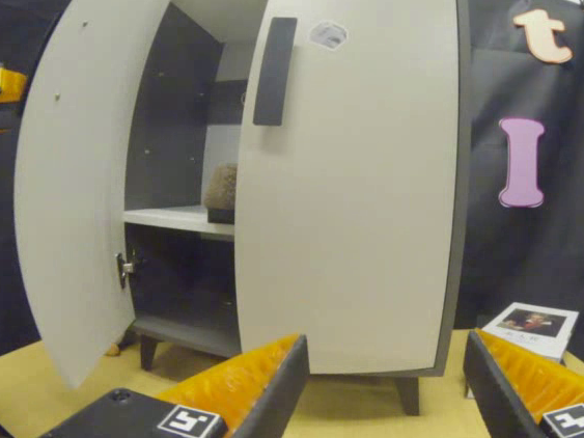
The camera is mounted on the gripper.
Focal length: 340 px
Question: Estimate the distance that separates the shoe cabinet located at 336,139 and point 484,153. In centimeters, please.
Answer: 65.7 cm

Question: how far is it point 368,42 to point 541,109
In centimeters, please.
Answer: 76.6 cm

Question: Which of the shoe cabinet located at 336,139 and point 484,153 is at the greater distance from the camera?
Answer: point 484,153

Question: Is point 464,303 farther from the camera than point 432,92, or is it the other way around?
Answer: point 464,303

Question: Along the viewing direction, how far away is point 368,42 in centimeters?
Answer: 34.1 cm

Question: What is the Euclidean distance between point 432,92 and point 464,303 in centimeters?
Answer: 77.6 cm

